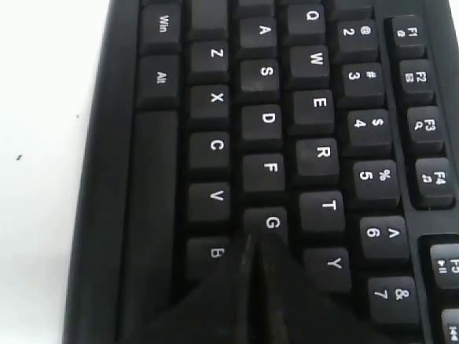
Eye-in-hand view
- how much do we shift the wrist sideways to center the fingers on the keyboard at pixel (x=308, y=123)
[centimetres]
- 2.0 centimeters to the right
- Vertically, in the tool's frame, how far is it from the tool tip's line to the keyboard at pixel (x=308, y=123)? [centimetres]
- 4.1 centimeters up
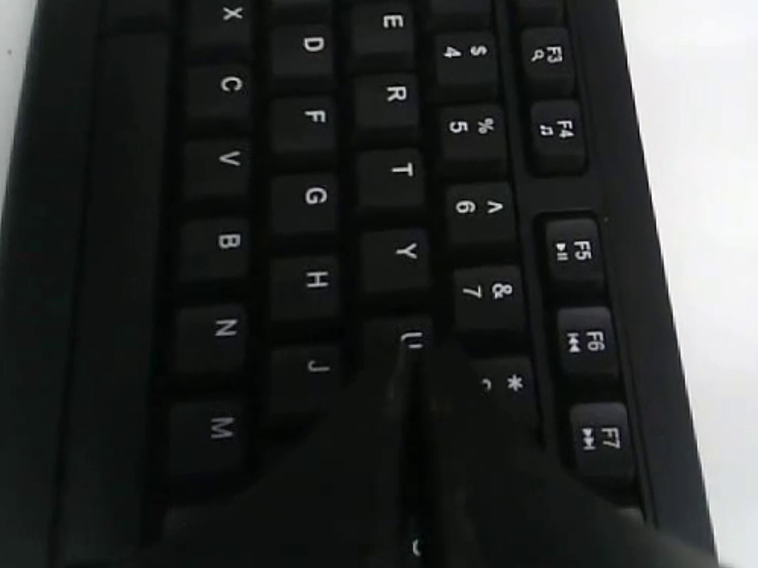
- how much do we shift the wrist sideways to center the fingers on the keyboard at pixel (x=330, y=129)
[centimetres]
- 1.8 centimeters to the left
- Vertically, in the tool's frame, how far is it from the tool tip's line to the keyboard at pixel (x=330, y=129)? [centimetres]
- 3.4 centimeters up
